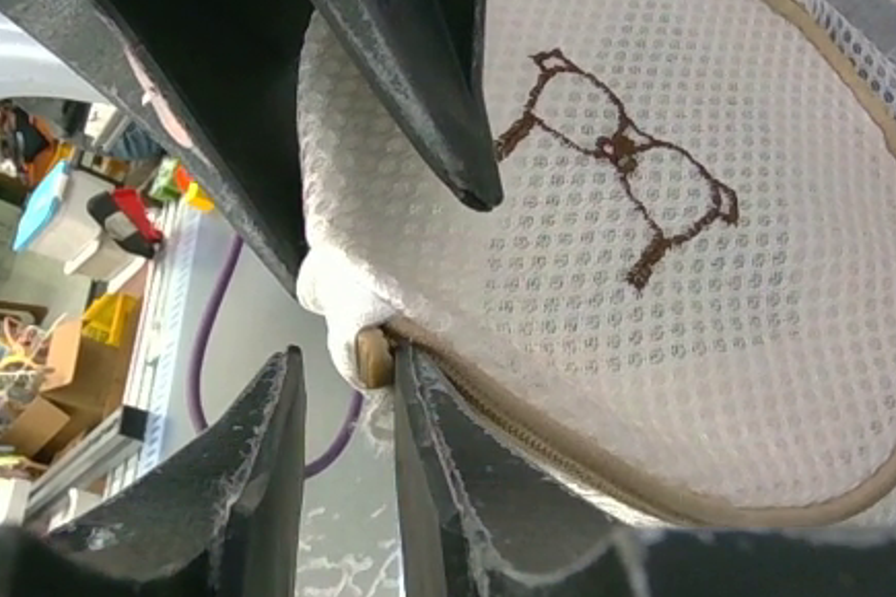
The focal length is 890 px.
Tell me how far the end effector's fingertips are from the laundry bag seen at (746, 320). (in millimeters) I estimate 78 mm.
